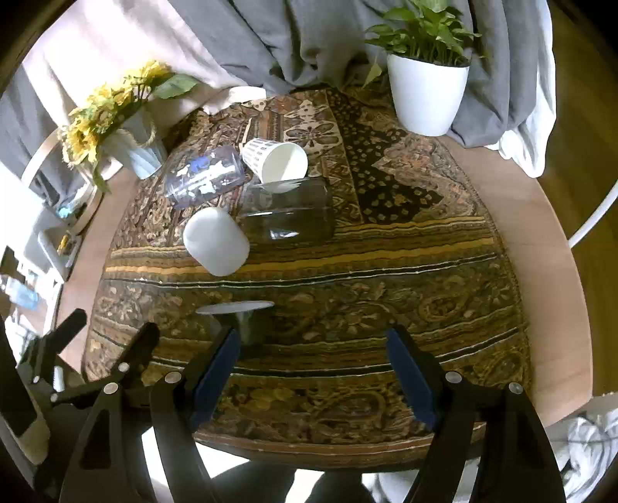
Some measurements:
**Question:** depth of the point at (269, 105)
In centimetres, please. A rough figure will do. Say it as you would aloud.
**Answer:** forty-five centimetres

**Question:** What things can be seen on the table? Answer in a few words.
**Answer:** Cups, glasses, a patterned cloth, a potted plant, yellow flowers

**Question:** What depth does the camera see the sunflower vase at (128, 139) at? In centimetres, please. A rough figure will do. Say it as you would aloud.
**Answer:** thirty-four centimetres

**Question:** Which lies at the greater depth: the white frosted cup at (216, 242) or the checked paper cup at (276, 161)?
**Answer:** the checked paper cup

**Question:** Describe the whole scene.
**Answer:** A rounded wooden table is covered with a dark, patterned cloth, and several cups and glasses sit or lie on it. A leafy green plant and a container of flowers stand near the back edge, in front of grey and white fabric. Black robot gripper parts reach in from the bottom of the view.

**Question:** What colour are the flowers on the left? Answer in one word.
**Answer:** Yellow

